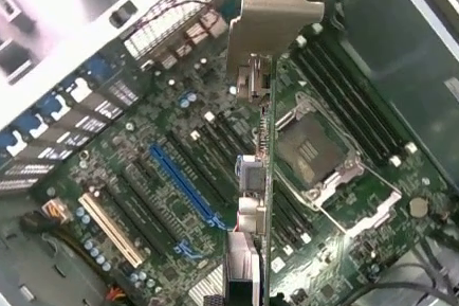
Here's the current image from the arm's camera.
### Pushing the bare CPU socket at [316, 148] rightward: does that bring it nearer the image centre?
no

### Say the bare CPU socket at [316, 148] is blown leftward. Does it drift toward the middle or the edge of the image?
the middle

